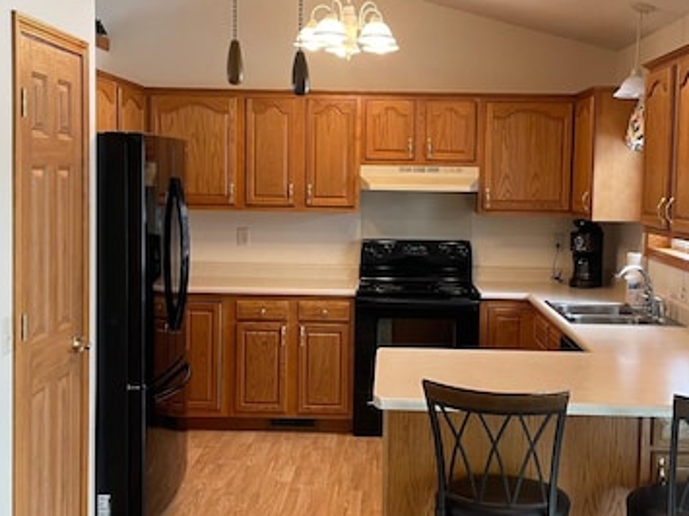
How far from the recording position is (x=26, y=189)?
9.47 ft

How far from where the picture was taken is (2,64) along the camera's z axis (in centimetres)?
271

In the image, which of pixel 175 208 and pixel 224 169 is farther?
pixel 224 169

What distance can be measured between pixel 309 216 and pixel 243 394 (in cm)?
135

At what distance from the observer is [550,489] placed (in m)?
2.58

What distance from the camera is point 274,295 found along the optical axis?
539 centimetres

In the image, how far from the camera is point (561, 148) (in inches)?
219

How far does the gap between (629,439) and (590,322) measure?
162 centimetres

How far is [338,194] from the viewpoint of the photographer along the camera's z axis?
5664mm

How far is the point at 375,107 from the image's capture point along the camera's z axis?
5602 millimetres

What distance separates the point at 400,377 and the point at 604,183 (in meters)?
2.53

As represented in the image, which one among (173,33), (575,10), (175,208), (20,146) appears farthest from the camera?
(173,33)

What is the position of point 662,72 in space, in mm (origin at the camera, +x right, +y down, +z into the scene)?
(1369, -797, 3682)

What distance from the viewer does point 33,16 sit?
2957mm

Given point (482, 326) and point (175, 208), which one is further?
point (482, 326)

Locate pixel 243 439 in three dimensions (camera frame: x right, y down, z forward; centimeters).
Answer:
(-62, 113, 538)

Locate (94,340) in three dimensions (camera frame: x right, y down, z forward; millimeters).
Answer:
(-1046, 345, 3634)

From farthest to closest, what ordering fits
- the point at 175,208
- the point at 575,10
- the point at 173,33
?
the point at 173,33
the point at 575,10
the point at 175,208

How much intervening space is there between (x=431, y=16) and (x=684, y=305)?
267 centimetres

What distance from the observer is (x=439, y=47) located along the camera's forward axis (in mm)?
5869

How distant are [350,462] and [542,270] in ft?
6.74

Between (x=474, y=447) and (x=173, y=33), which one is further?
(x=173, y=33)

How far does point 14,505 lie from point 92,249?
1.08 metres
